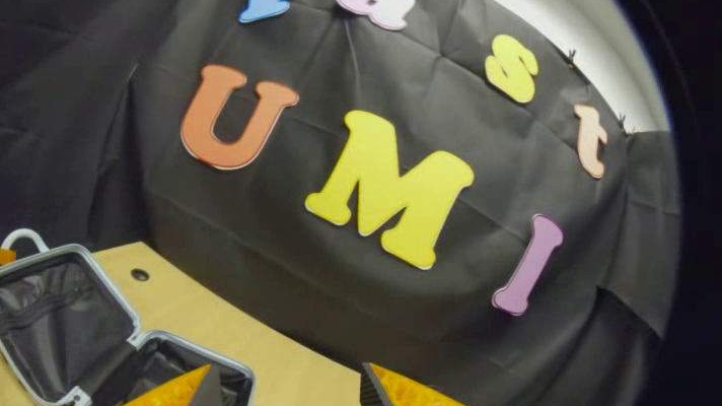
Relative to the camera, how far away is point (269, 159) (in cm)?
83.6

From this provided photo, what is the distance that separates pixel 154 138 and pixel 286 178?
0.464m

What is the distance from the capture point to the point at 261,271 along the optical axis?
82.3 cm

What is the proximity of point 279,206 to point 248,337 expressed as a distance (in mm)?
397

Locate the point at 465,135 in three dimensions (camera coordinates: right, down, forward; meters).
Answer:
(0.284, -0.203, 0.808)

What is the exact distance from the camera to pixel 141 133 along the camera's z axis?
824 mm

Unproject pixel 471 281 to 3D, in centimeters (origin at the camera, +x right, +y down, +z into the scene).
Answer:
(29.4, 22.0, 78.0)

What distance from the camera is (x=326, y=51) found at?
83.7 centimetres

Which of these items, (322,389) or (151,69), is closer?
(322,389)

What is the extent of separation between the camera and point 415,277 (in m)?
0.787

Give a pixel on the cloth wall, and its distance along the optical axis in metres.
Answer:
(272, 222), 0.822 metres

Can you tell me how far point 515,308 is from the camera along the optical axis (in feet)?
2.568

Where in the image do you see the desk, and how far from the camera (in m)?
(312, 395), 0.603 m

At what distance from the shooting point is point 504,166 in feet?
2.617

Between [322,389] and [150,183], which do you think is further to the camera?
[150,183]

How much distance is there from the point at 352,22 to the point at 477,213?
70.5cm

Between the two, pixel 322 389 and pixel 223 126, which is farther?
pixel 223 126

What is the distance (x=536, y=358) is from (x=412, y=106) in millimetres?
939

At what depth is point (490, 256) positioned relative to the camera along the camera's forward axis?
78.1cm
